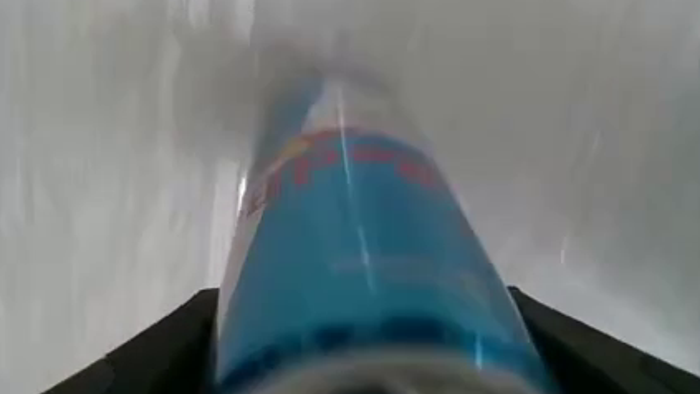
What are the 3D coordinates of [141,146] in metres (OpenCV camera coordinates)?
(-0.075, -0.018, 0.188)

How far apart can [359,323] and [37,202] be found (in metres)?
0.171

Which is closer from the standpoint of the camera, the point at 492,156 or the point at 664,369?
the point at 664,369

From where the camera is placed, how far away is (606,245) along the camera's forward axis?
0.216 meters

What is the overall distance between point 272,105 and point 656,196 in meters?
0.148

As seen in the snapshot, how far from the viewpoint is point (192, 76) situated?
0.601 ft

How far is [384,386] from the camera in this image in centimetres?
6.8

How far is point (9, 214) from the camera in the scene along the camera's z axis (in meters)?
0.191

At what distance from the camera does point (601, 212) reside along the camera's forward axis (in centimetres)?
21.2

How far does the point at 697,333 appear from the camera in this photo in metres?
0.232

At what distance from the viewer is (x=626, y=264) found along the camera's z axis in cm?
21.9

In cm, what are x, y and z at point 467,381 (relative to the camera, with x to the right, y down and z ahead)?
(1.5, 2.4, 6.9)

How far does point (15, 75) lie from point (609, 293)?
0.238 meters

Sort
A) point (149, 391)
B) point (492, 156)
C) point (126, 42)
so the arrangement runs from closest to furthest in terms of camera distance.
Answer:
1. point (149, 391)
2. point (126, 42)
3. point (492, 156)

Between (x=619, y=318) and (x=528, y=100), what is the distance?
101 mm

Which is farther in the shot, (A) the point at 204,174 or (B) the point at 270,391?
(A) the point at 204,174

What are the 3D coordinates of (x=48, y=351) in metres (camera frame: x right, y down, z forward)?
(-0.124, 0.064, 0.209)

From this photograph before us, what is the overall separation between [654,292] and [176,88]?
0.202 meters

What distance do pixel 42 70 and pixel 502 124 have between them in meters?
0.162

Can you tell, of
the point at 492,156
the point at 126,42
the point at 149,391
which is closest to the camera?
the point at 149,391

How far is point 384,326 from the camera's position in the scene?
0.067m

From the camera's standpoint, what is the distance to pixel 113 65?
18.0 centimetres

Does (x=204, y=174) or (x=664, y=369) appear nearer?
(x=664, y=369)
